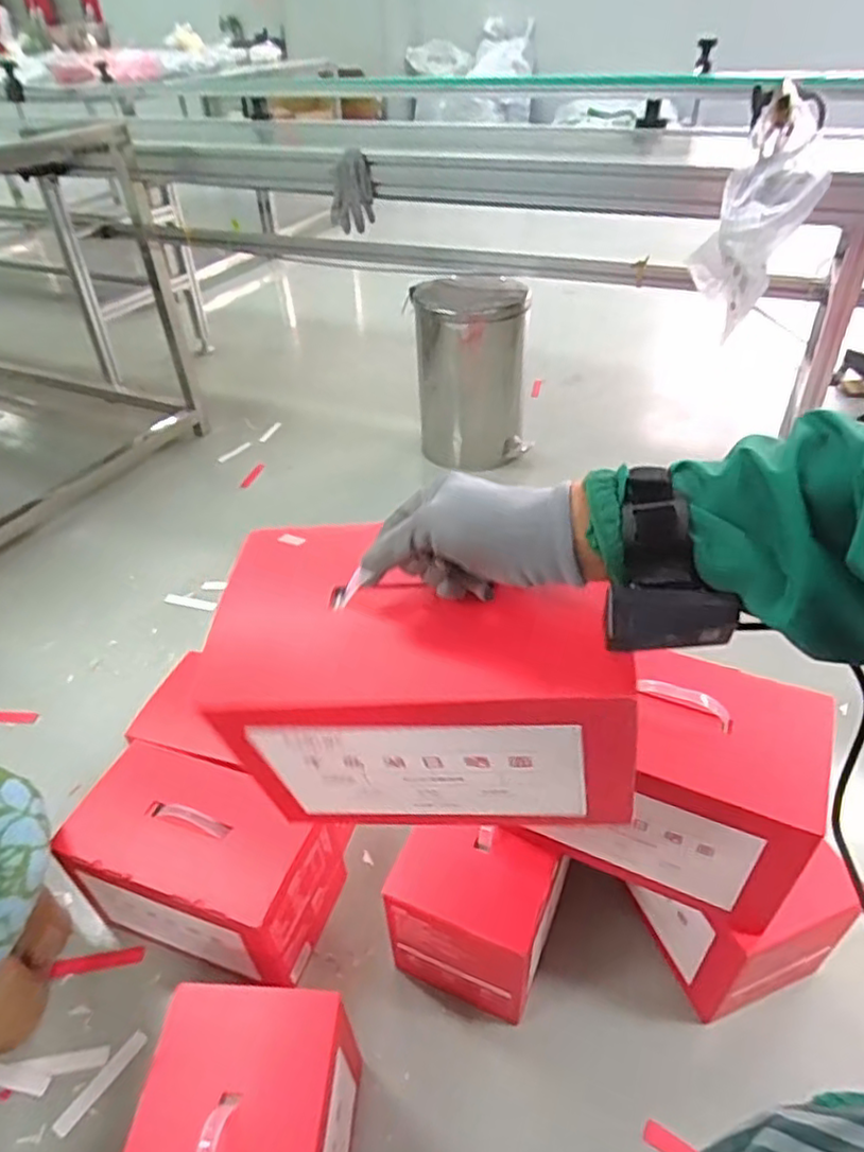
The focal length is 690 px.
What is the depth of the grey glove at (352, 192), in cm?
158.2
